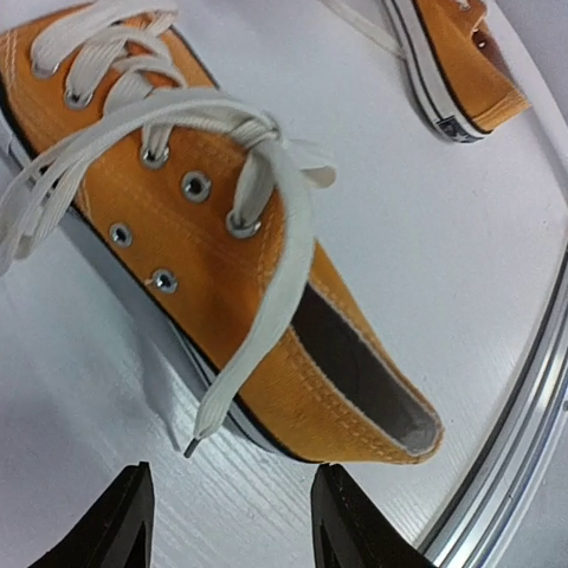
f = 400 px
[request] To aim straight at the shoe at (468, 94), how far up or down in the tool frame should the gripper travel? (Unit: mm) Tell me briefly.
[reply] About 102 millimetres up.
[request] Figure out whether the shoe at (468, 94) lies left or right of the hand. Tell me briefly.
[reply] Right, as far as I can tell.
[request] What depth does the camera see the shoe at (468, 94) at? (Unit: mm) Tell me briefly.
[reply] The shoe at (468, 94) sits about 222 millimetres away.
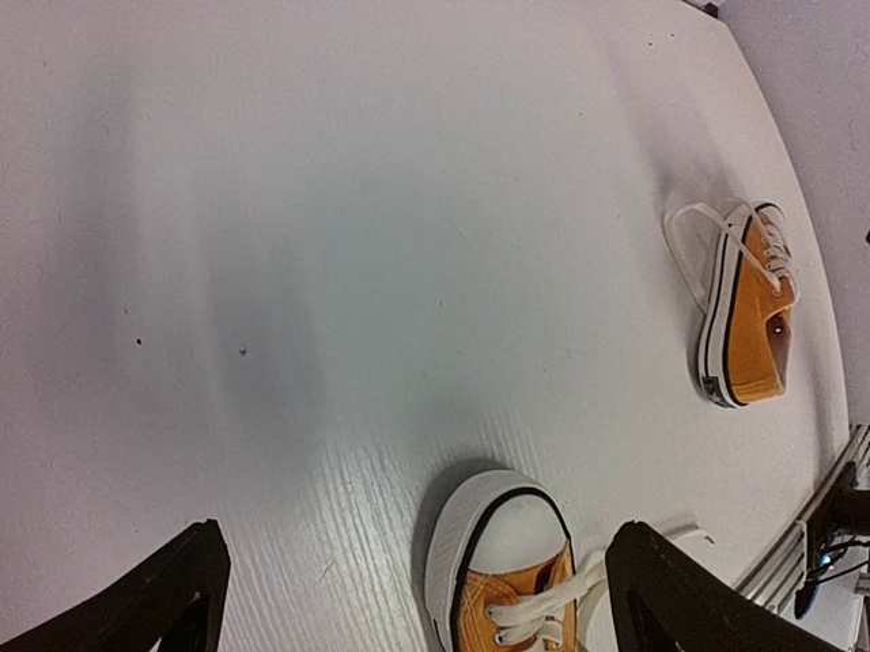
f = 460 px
[request] Figure out whether the shoe at (751, 299) lies left or right of the hand. Tell me briefly.
[reply] Right, as far as I can tell.
[request] What depth does the camera see the shoe at (751, 299) at? (Unit: mm) Tell me briefly.
[reply] The shoe at (751, 299) sits about 323 millimetres away.
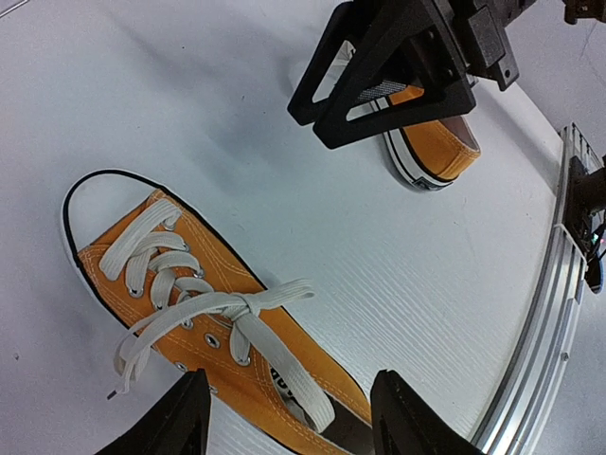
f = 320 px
[request] Figure out whether the shoe at (144, 251) lies left or right of the hand. Tell me briefly.
[reply] Left, as far as I can tell.
[request] What depth does the camera see the shoe at (144, 251) at? (Unit: mm) Tell me briefly.
[reply] The shoe at (144, 251) sits about 159 millimetres away.
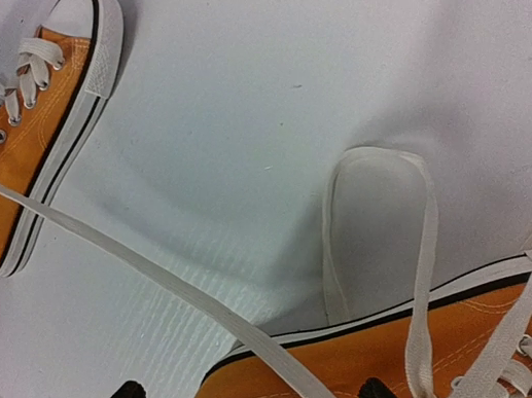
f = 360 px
[request] Figure out whether the shoe at (35, 131) lies left or right of the hand. Tell me briefly.
[reply] Left, as far as I can tell.
[request] What depth does the camera see the shoe at (35, 131) at? (Unit: mm) Tell me briefly.
[reply] The shoe at (35, 131) sits about 208 millimetres away.
